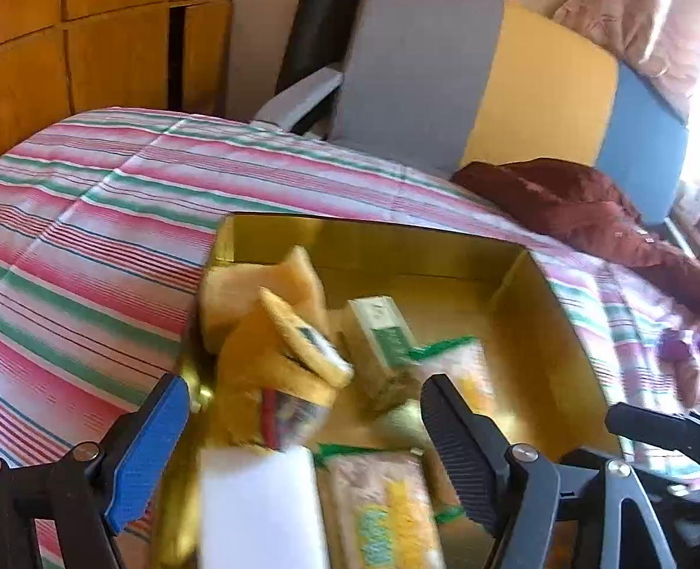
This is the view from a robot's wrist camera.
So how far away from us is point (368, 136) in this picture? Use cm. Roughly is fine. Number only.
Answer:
95
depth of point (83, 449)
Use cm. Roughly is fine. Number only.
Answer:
6
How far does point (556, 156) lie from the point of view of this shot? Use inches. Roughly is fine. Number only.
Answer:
34
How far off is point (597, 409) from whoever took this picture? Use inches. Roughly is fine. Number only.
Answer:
8
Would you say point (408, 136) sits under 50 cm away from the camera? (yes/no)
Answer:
no
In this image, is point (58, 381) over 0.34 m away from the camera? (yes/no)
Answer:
no
